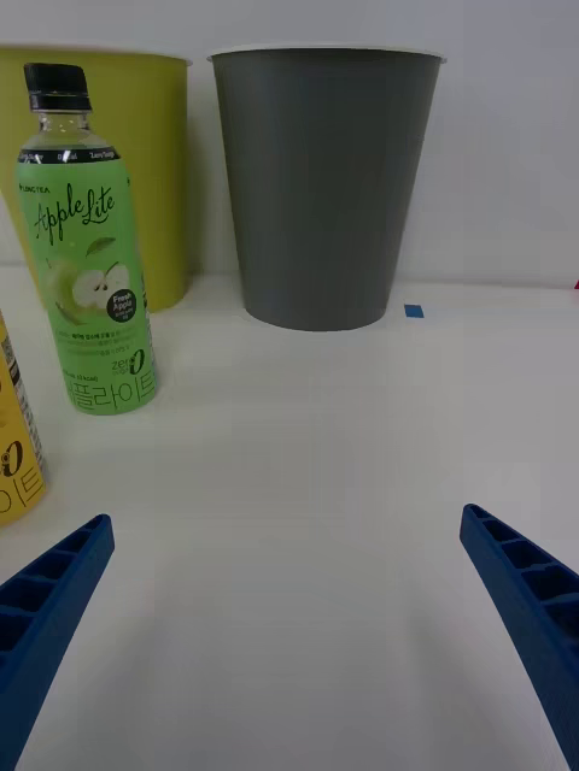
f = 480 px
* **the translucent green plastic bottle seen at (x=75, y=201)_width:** 5.9 centimeters
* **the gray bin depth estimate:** 38.7 centimeters
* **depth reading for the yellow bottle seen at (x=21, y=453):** 23.6 centimeters
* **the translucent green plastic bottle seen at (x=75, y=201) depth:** 25.9 centimeters
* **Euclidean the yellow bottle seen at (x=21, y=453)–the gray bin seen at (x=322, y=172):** 30.5 centimeters
